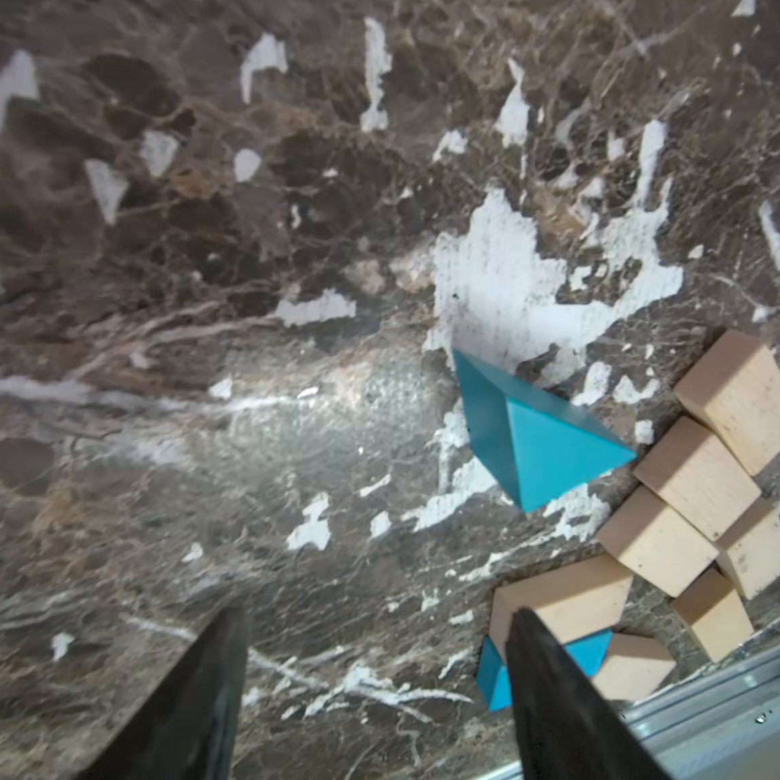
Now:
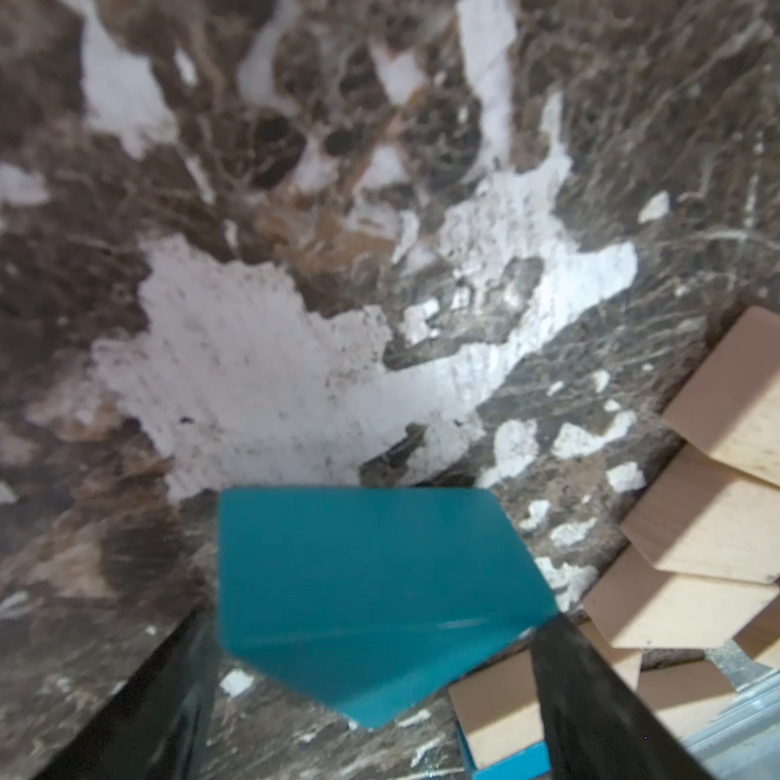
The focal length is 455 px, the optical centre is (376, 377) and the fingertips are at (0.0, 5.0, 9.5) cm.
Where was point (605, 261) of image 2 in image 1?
[669, 274]
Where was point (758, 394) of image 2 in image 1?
[733, 372]
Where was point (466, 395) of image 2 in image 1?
[584, 334]
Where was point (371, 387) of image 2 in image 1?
[544, 310]
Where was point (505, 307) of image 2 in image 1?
[618, 284]
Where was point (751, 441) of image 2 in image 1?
[726, 405]
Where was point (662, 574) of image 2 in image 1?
[659, 501]
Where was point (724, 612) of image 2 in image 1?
[686, 557]
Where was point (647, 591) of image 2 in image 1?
[647, 516]
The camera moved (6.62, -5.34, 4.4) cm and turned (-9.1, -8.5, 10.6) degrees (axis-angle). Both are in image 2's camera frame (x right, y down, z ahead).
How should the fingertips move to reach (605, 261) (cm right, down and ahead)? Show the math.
Match in image 1: (669, 274)
Lens distortion: small
Corrected for the turn = (669, 274) rotated by (9.1, 8.5, -10.6) degrees = (762, 106)
Disparity in x = 762 − 605 = 157 px
Pixels from centre = 762 − 376 = 386 px
Depth = (focal length × move right − pixels from centre × move ahead) ÷ disparity = (455 × 6.62 − 386 × 4.4) ÷ 157 = (3012.1 − 1698.4) ÷ 157 = 1313.7 ÷ 157 = 8.4 cm
Right of the camera = (x − centre x) × depth ÷ focal length = (605 − 376) × 8.4 ÷ 455 = 4.2 cm
Down from the camera = (y − centre y) × depth ÷ focal length = (261 − 377) × 8.4 ÷ 455 = -2.1 cm
Offset = (right, down, depth) − fingertips = (4.2, -2.1, 8.4) − (0.0, 5.0, 9.5) = (4.2, -7.1, -1.1) cm
Between the fingers? no
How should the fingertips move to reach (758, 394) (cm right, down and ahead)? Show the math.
Match in image 1: (733, 372)
Lens distortion: small
Corrected for the turn = (733, 372) rotated by (9.1, 8.5, -10.6) degrees = (854, 208)
Disparity in y = 208 − 394 = -186 px
Pixels from centre = 208 − 377 = -169 px
Depth = (focal length × move down − pixels from centre × move ahead) ÷ disparity = (455 × (-5.34) − (-169) × 4.4) ÷ (-186) = (-2429.7 − (-743.6)) ÷ (-186) = -1686.1 ÷ (-186) = 9.1 cm
Right of the camera = (x − centre x) × depth ÷ focal length = (758 − 376) × 9.1 ÷ 455 = 7.6 cm
Down from the camera = (y − centre y) × depth ÷ focal length = (394 − 377) × 9.1 ÷ 455 = 0.3 cm
Offset = (right, down, depth) − fingertips = (7.6, 0.3, 9.1) − (0.0, 5.0, 9.5) = (7.6, -4.7, -0.4) cm
Between the fingers? no
